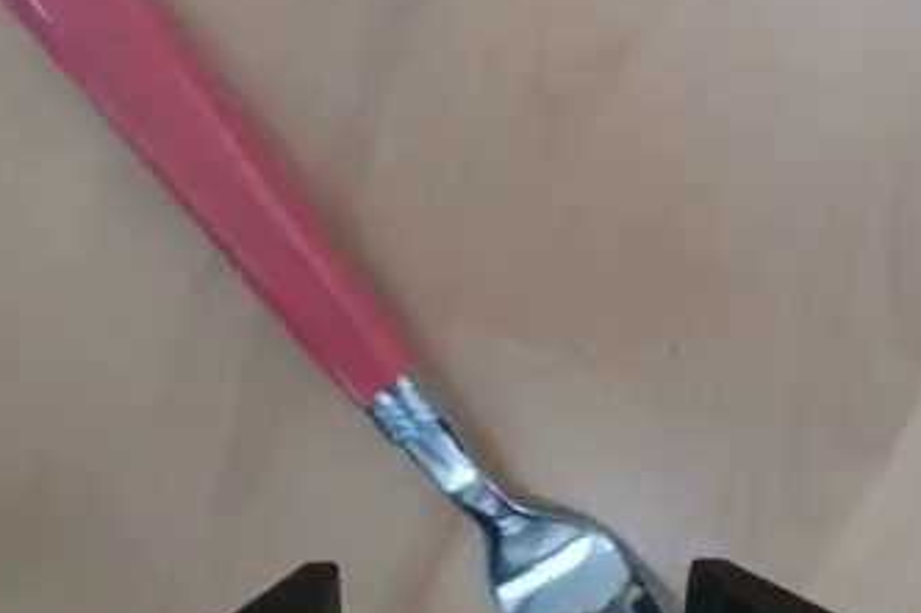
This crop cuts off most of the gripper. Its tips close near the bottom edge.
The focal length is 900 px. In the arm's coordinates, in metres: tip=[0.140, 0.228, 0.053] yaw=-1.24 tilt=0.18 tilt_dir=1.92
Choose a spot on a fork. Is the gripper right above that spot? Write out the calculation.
Fork: at (367, 386)
Spot straight below the gripper: (544, 413)
Gap right in the picture ≈ -0.033 m
Gap up in the picture ≈ 0.007 m
Picture right, in the arm's axes = (cos(yaw), sin(yaw)) = (cos(-1.24), sin(-1.24)) = (0.325, -0.946)
Picture up, in the arm's axes = (-sin(yaw), cos(yaw)) = (0.946, 0.325)
Move = gap right × picture right + gap up × picture up = -0.033 × (0.325, -0.946) + 0.007 × (0.946, 0.325) = (-0.004, 0.033) m
Goal = tip + move = (0.140, 0.228) + (-0.004, 0.033) = (0.136, 0.261) m
Length of the move = √((-0.004)² + 0.033²) = 0.033 m
Lined up (within 0.02 m)? 0.033 ≥ 0.02, so no
